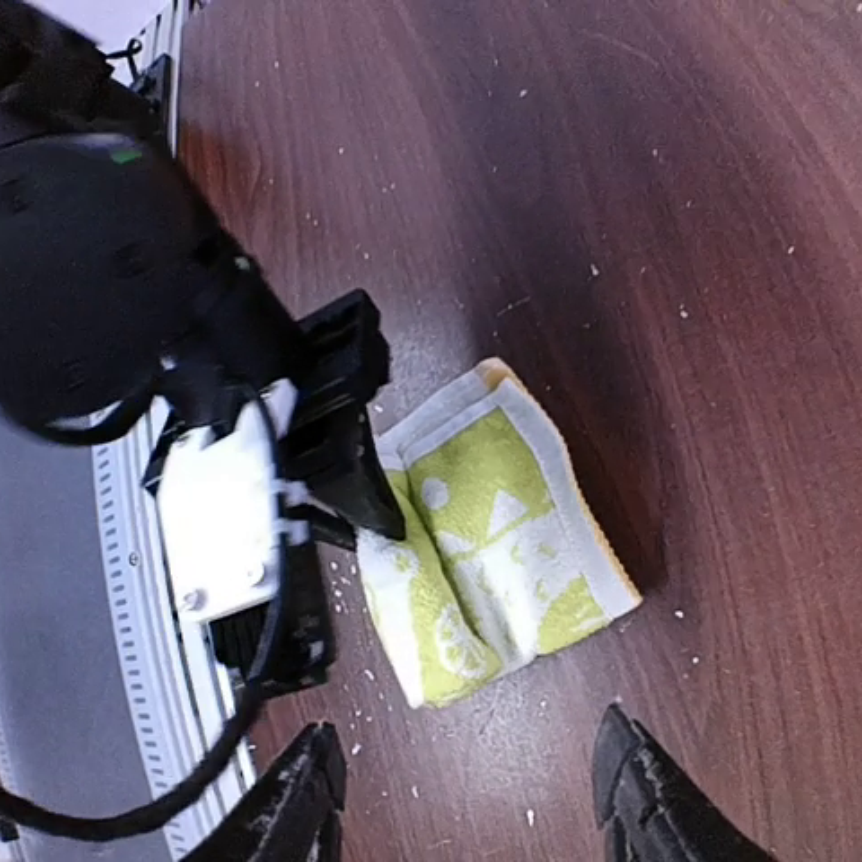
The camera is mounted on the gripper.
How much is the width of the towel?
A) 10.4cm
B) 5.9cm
A)
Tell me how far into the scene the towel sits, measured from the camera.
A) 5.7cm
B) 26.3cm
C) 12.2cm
B)
